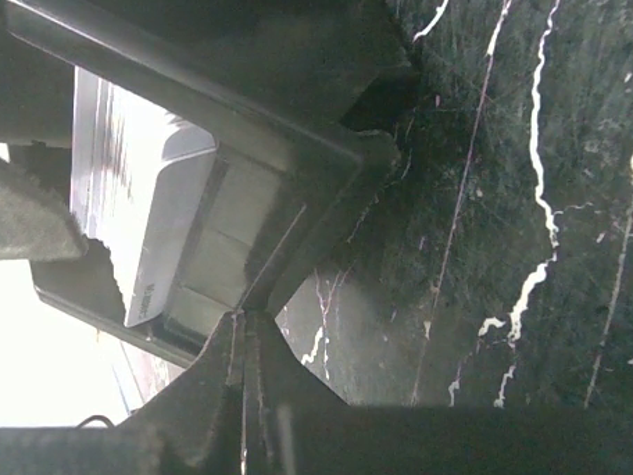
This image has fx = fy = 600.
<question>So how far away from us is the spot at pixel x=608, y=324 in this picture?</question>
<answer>About 98 mm.</answer>
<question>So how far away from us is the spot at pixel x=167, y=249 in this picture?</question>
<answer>About 130 mm.</answer>
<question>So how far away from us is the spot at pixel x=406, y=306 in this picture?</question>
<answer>About 145 mm.</answer>
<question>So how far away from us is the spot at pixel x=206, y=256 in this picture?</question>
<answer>About 132 mm.</answer>
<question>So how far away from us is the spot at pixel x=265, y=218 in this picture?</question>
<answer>About 114 mm.</answer>
